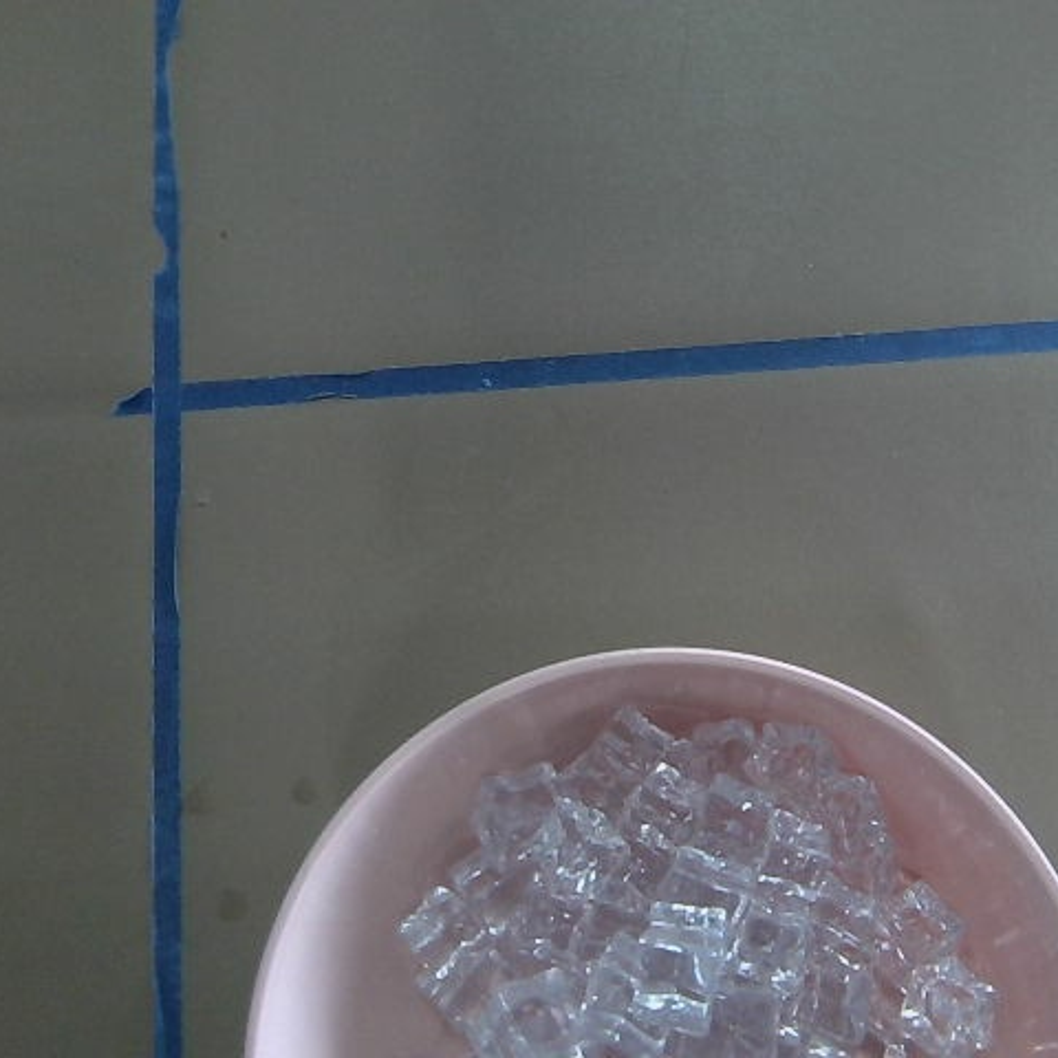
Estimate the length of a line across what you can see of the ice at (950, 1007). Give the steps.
True size ≈ 2.4 cm
Edges: (904, 1007), (992, 1007)
Size in the image = 992 − 904 = 88 px
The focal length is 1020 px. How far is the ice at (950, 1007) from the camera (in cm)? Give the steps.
Distance from the camera = focal length × true size ÷ size in the image = 1020 × 2.4 ÷ 88 = 27.8 cm
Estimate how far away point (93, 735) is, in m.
0.35
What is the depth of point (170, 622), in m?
0.35
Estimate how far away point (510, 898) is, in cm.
29.8
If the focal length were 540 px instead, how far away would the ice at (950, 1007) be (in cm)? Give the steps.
Distance from the camera = focal length × true size ÷ size in the image = 540 × 2.4 ÷ 88 = 14.7 cm
